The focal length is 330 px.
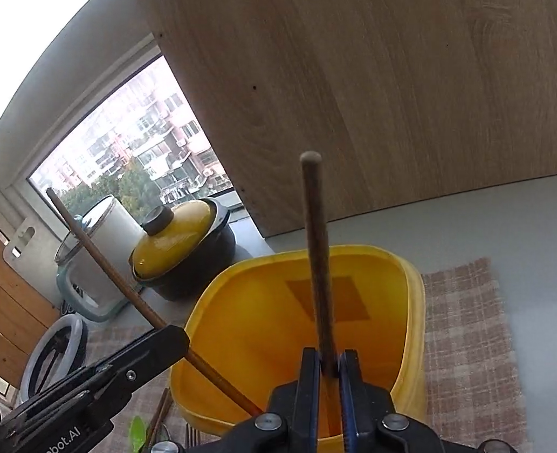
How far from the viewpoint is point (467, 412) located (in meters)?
0.19

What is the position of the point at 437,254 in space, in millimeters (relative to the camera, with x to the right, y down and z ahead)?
(169, 27, 324)

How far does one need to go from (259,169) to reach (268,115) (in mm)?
75

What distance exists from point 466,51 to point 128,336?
1.996 feet

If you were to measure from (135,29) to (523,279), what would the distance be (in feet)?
1.82

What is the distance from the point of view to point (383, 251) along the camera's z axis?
174 mm

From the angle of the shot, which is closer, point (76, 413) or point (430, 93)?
point (76, 413)

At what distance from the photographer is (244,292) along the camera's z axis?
0.762 feet

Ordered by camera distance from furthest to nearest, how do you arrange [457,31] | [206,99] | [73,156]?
[73,156], [206,99], [457,31]

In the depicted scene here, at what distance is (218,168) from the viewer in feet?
1.98

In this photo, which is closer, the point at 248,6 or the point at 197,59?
the point at 248,6

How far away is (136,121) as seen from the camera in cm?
55.8

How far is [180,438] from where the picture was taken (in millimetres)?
299

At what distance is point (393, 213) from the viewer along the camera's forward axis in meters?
0.41

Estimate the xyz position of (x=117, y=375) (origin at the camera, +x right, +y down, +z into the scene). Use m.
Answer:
(-0.072, 0.061, 0.121)

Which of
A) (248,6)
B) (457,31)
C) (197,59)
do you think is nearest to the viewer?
(457,31)

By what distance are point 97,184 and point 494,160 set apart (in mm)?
753

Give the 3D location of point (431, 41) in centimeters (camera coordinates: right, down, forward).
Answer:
(15.2, -20.3, 28.6)

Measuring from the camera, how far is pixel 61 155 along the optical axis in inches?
24.90

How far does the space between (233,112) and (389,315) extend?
0.30 metres

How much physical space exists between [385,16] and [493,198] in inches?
9.77

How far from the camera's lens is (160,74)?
1.603 ft

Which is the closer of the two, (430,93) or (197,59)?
(430,93)
